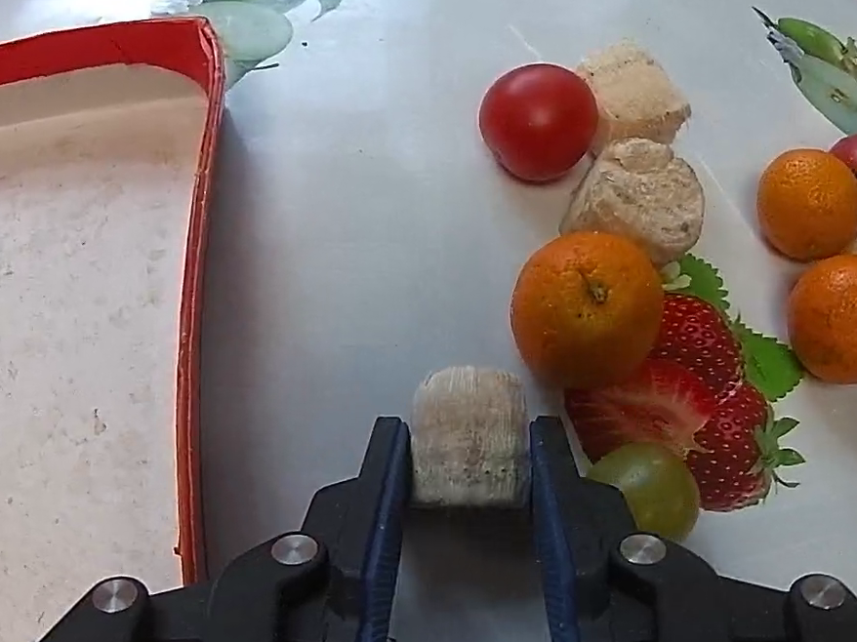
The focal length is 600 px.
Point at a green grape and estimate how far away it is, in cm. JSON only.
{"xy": [642, 488], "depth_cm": 10.9}
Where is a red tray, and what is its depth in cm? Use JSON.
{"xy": [198, 245], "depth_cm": 11.6}
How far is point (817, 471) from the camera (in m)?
0.139
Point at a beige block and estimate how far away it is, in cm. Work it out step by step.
Location: (469, 435)
Edges: (411, 438), (528, 438)
Size in the image = 528 - 411 = 117 px
Actual size ≈ 2.3 cm
Depth = focal length · actual size / size in the image = 600 · 2.3 / 117 = 11.8 cm
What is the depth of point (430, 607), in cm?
11.2
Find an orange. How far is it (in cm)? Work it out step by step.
Location: (588, 308)
Edges: (583, 389), (590, 231)
Size in the image = √((590 - 583)² + (389 - 231)²) = 158 px
Actual size ≈ 3.5 cm
Depth = focal length · actual size / size in the image = 600 · 3.5 / 158 = 13.3 cm
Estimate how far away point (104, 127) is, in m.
0.159
